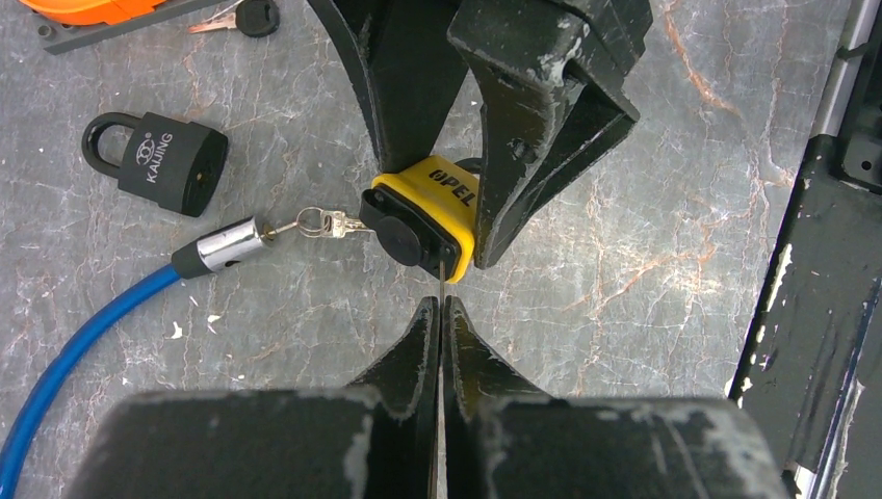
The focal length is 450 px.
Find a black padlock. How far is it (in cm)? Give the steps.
Position in the image: (170, 168)
Endpoints: (84, 133), (218, 178)
Apparent span = √((218 - 84)² + (178 - 133)²) = 141 px
True span ≈ 9.1 cm
Depth = focal length · true span / apparent span = 450 · 9.1 / 141 = 29.0 cm
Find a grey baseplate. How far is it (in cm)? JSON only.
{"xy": [62, 36], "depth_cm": 29.7}
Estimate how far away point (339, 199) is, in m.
0.296
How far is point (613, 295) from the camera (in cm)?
29.0
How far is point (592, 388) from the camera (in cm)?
28.6
